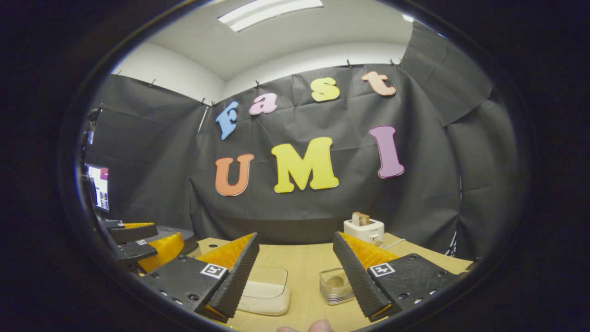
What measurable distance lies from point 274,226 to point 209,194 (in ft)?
1.887

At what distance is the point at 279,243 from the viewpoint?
2.606ft

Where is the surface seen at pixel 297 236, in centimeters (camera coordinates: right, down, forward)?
(2.7, 34.8, 76.7)

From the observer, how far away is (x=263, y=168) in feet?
2.953

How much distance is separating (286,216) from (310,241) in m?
0.204

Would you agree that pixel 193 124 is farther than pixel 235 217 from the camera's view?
Yes

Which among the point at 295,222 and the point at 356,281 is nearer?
the point at 356,281

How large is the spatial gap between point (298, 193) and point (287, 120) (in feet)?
1.757

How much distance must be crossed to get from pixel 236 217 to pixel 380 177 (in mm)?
877

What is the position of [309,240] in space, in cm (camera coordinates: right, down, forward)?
(9.1, 37.1, 75.1)

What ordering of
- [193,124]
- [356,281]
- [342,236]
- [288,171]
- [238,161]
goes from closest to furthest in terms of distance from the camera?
[356,281]
[342,236]
[288,171]
[238,161]
[193,124]

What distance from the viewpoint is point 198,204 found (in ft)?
3.353

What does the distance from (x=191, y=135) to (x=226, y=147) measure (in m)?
0.498

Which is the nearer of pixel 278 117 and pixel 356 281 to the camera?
pixel 356 281

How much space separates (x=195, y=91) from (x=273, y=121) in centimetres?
162.6

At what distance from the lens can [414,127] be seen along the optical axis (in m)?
0.612

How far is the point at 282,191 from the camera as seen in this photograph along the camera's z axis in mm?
829

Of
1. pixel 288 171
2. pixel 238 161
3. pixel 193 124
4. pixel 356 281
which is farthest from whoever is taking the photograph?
pixel 193 124

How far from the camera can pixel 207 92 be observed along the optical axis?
5.418 feet

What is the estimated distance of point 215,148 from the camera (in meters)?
1.106

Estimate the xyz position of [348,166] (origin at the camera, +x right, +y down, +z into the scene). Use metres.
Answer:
(0.279, -0.076, 0.723)

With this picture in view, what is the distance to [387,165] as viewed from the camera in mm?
649

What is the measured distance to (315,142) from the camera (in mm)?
809
